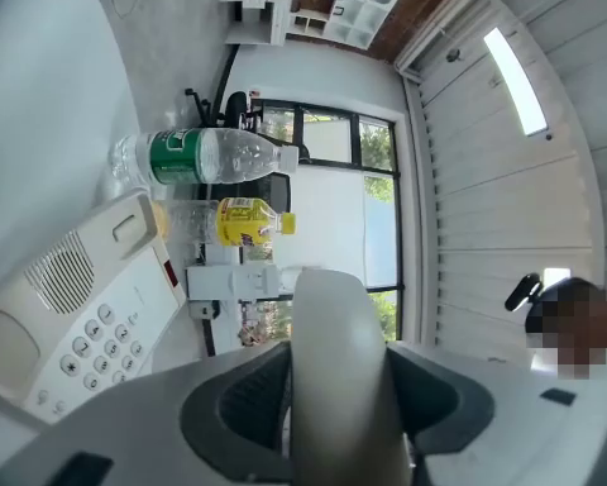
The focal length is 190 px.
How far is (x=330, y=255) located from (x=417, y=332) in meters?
1.656

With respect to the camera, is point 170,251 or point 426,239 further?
point 426,239

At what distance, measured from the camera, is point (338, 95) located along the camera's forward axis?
2206mm

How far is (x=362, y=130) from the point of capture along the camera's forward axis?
2598mm

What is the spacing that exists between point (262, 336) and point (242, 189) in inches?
66.43

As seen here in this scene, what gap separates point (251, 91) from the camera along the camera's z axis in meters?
2.120

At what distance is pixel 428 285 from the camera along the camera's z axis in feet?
6.999

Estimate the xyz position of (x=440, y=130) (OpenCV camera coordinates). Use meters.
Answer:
(1.816, -1.577, 1.971)

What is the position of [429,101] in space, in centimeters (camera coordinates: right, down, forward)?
(180.7, -218.2, 209.6)

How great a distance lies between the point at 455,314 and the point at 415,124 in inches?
107.60

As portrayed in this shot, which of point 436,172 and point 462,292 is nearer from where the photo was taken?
point 462,292

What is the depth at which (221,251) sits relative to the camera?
77.27 inches

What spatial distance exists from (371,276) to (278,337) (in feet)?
4.853

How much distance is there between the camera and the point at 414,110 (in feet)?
7.340

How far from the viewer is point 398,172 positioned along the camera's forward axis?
2.547 m

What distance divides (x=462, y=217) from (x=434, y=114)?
1.600 metres

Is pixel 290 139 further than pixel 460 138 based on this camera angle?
Yes

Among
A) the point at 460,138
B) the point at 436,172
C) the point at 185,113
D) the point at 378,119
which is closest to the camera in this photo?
the point at 185,113

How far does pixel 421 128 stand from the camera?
7.319ft

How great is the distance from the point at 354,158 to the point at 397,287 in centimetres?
197.5

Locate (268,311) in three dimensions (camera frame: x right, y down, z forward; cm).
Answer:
(-43.7, 83.5, 225.7)

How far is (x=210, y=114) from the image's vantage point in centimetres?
188.2

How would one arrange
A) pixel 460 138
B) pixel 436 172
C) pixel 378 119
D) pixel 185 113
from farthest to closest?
1. pixel 378 119
2. pixel 436 172
3. pixel 460 138
4. pixel 185 113
